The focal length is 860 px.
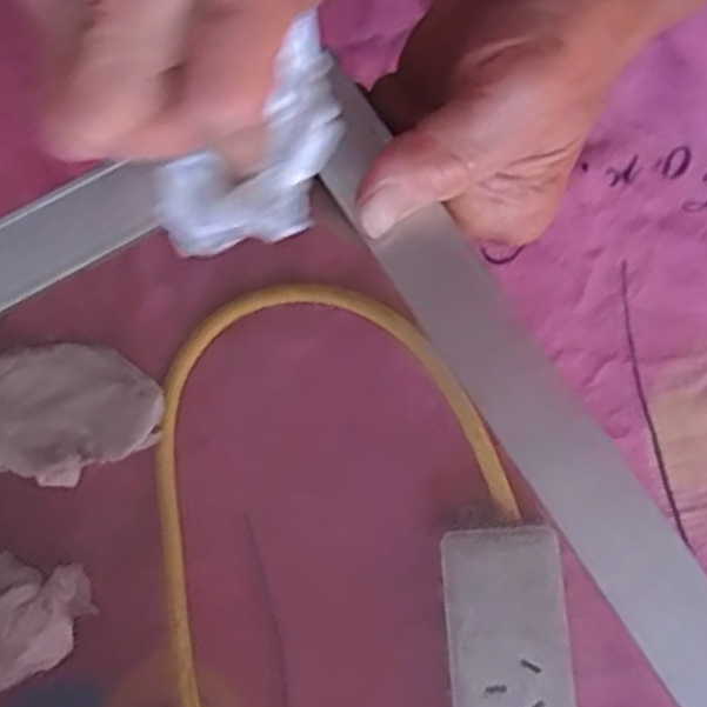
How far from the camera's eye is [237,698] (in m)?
0.409

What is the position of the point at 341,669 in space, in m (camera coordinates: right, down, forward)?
(-0.006, 0.143, 0.410)

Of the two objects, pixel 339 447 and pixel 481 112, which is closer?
pixel 481 112

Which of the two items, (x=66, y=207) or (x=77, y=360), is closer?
(x=66, y=207)

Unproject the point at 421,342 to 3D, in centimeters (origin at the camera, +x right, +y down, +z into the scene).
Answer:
(3.3, -0.6, 41.9)

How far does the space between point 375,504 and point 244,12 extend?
0.867ft

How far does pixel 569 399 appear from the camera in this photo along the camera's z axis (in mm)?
424

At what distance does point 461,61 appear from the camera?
0.872 feet

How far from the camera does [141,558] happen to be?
1.399 feet

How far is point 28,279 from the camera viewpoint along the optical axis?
0.893 ft

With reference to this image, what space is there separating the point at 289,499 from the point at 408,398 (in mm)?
74

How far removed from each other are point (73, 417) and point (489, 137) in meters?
0.248

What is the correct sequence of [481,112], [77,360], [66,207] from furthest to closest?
1. [77,360]
2. [66,207]
3. [481,112]

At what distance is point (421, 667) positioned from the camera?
407 mm

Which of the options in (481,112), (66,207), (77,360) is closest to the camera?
(481,112)

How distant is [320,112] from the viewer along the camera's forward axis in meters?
0.241

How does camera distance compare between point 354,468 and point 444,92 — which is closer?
point 444,92

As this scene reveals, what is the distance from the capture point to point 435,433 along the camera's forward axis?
0.419 meters

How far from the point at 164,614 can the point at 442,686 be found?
13.3cm

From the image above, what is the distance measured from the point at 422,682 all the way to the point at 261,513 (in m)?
0.104

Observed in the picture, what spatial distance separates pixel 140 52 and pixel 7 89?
252mm

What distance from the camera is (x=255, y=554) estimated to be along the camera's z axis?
413mm

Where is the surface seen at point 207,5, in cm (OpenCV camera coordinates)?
(-3.7, -8.8, 21.0)
